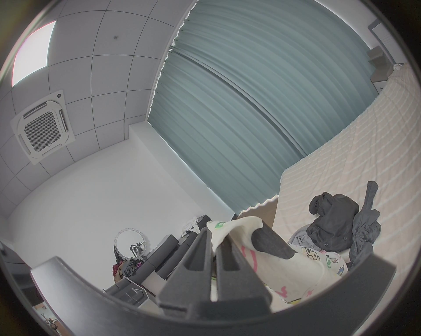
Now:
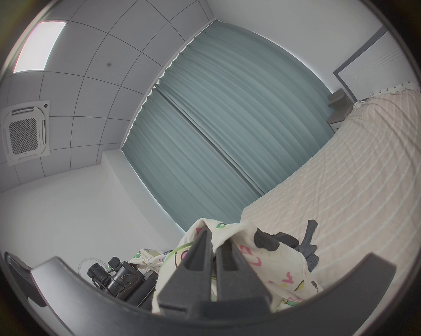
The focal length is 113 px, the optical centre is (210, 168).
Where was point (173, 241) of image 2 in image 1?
[208, 208]
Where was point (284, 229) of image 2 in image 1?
[340, 191]
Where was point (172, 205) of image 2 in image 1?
[204, 170]
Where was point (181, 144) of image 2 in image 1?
[210, 103]
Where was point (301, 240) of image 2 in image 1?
[361, 205]
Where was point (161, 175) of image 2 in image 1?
[192, 140]
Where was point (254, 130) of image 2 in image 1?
[294, 80]
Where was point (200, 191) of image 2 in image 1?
[234, 153]
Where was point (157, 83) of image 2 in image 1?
[173, 44]
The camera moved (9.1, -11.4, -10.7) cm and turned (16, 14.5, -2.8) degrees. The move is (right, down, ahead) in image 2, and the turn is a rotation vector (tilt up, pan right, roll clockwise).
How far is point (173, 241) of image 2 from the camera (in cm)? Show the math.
In image 1: (208, 208)
Lens distortion: too large to triangulate
Depth ≈ 175.3 cm
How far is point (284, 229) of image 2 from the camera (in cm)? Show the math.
In image 1: (340, 191)
Lens distortion: too large to triangulate
Depth ≈ 59.3 cm
